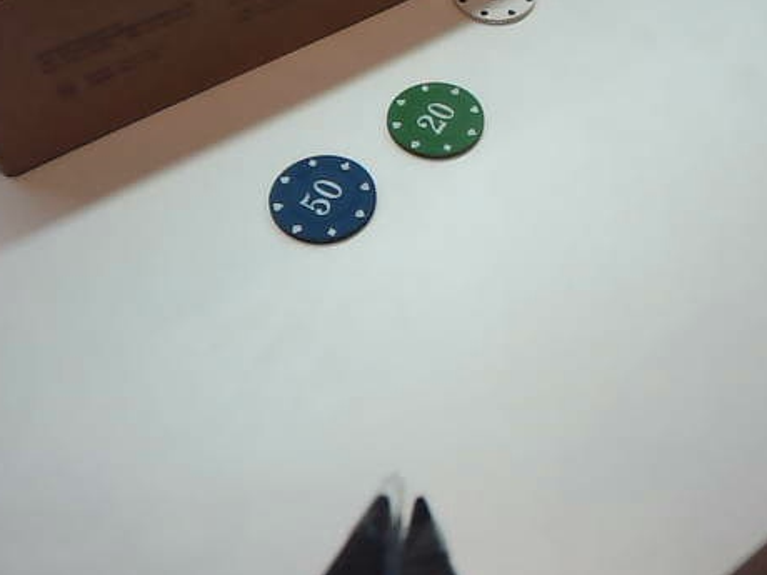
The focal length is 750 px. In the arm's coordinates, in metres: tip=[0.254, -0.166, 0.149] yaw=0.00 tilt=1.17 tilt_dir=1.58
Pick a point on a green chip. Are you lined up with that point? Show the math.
Green chip: pixel (436, 119)
Where the gripper would land if lowered vertically: below the image
Gap right in the image ≈ -0.009 m
Gap up in the image ≈ 0.187 m
Image right, in the arm's axes = (cos(yaw), sin(yaw)) = (cos(0.00), sin(0.00)) = (1.000, 0.000)
Image up, in the arm's axes = (-sin(yaw), cos(yaw)) = (0.000, 1.000)
Move = gap right × image right + gap up × image up = -0.009 × (1.000, 0.000) + 0.187 × (0.000, 1.000) = (-0.009, 0.187) m
Goal = tip + move = (0.254, -0.166) + (-0.009, 0.187) = (0.245, 0.021) m
Length of the move = √((-0.009)² + 0.187²) = 0.187 m
Lined up (within 0.02 m)? 0.187 ≥ 0.02, so no
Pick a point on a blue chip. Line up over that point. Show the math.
Blue chip: pixel (320, 199)
Where the gripper would land if lowered vertically: below the image
Gap right in the image ≈ -0.049 m
Gap up in the image ≈ 0.146 m
Image right, in the arm's axes = (cos(yaw), sin(yaw)) = (cos(0.00), sin(0.00)) = (1.000, 0.000)
Image up, in the arm's axes = (-sin(yaw), cos(yaw)) = (0.000, 1.000)
Move = gap right × image right + gap up × image up = -0.049 × (1.000, 0.000) + 0.146 × (0.000, 1.000) = (-0.049, 0.146) m
Goal = tip + move = (0.254, -0.166) + (-0.049, 0.146) = (0.205, -0.020) m
Length of the move = √((-0.049)² + 0.146²) = 0.154 m
Lined up already (within 0.02 m)? 0.154 ≥ 0.02, so no
